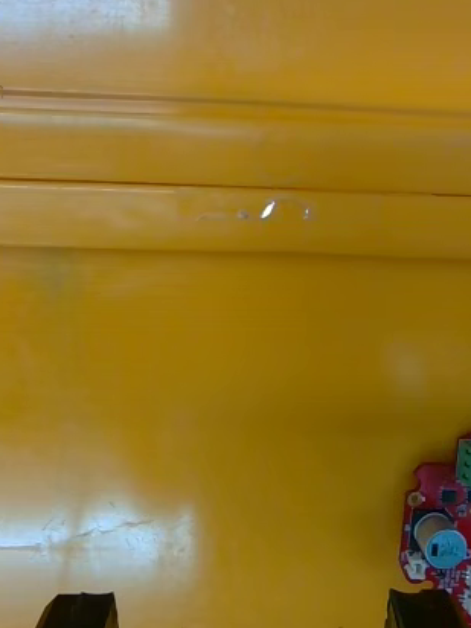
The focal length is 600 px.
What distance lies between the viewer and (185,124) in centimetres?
19.1

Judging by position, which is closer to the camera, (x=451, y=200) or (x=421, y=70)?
(x=451, y=200)

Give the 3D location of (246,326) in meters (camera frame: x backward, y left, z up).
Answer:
(-0.217, -0.004, -0.005)

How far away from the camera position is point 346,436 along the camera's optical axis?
0.231m

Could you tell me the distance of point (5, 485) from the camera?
0.769 feet

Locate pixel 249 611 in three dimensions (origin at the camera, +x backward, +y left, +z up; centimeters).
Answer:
(-25.6, -0.6, -13.0)

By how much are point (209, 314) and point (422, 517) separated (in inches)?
4.59

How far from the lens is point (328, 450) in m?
0.232

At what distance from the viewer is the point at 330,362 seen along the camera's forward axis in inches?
8.71

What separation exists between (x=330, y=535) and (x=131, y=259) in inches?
5.44

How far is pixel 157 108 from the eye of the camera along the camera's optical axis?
0.193 m

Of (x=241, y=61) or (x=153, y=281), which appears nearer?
(x=241, y=61)

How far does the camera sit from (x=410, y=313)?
21.6 centimetres

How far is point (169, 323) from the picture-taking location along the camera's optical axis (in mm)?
216

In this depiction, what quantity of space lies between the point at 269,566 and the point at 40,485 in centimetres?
9.9

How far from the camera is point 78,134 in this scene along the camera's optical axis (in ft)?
0.630

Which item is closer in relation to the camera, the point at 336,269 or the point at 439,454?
the point at 336,269

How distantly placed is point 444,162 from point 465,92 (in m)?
0.023

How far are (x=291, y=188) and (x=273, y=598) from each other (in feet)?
0.568

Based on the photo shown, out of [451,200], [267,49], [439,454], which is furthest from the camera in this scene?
[439,454]

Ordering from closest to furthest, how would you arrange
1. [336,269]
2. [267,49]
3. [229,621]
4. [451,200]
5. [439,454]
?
[451,200], [267,49], [336,269], [439,454], [229,621]

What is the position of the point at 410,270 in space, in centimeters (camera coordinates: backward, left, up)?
(-21.2, -6.2, 1.5)

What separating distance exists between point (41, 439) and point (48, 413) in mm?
11
